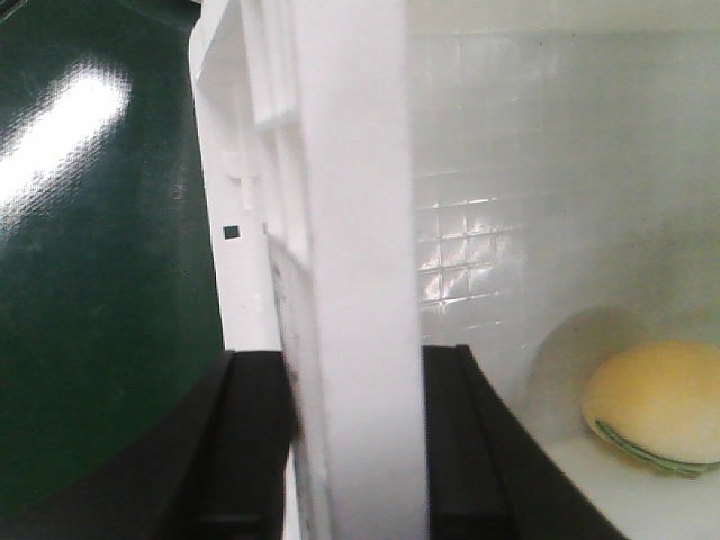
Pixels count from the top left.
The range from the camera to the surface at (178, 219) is 342mm.
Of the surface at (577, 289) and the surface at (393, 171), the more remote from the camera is the surface at (577, 289).
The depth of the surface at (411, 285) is 72mm.
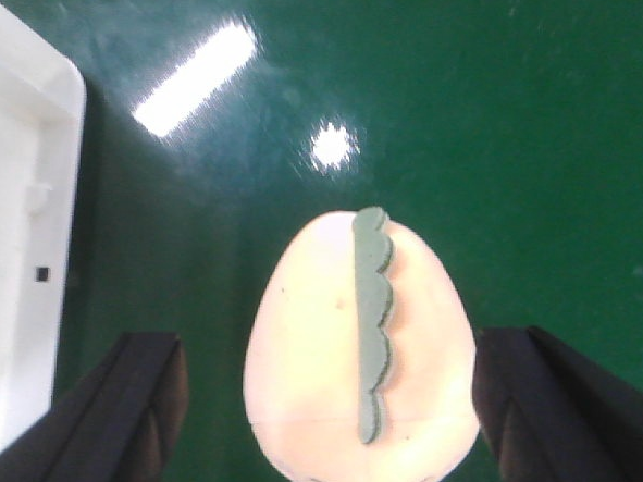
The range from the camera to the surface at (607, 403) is 78mm.
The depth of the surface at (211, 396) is 228mm.
